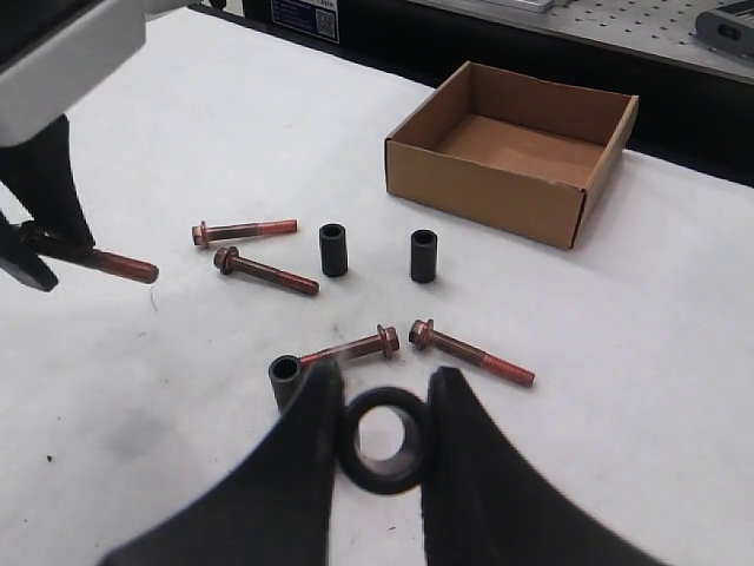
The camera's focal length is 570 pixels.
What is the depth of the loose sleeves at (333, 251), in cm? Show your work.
Real size ≈ 3.5 cm
Edge pixels: (332, 223), (335, 277)
Apparent size = sqrt((335 - 332)^2 + (277 - 223)^2) = 54 px
Distance = focal length * real size / apparent size = 570 * 3.5 / 54 = 36.9 cm
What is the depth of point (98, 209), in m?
0.433
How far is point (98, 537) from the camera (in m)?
0.257
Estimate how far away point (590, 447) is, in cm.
28.5
